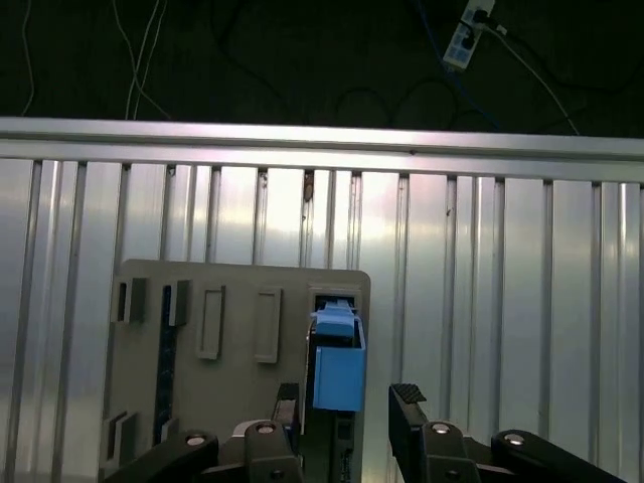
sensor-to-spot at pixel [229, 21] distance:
124.5 centimetres
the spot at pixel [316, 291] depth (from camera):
28.8 centimetres
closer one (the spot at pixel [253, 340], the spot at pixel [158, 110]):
the spot at pixel [253, 340]
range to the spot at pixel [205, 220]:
34.0 centimetres
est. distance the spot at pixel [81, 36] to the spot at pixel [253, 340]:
140.6 centimetres
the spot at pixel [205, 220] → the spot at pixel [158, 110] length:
106.8 centimetres
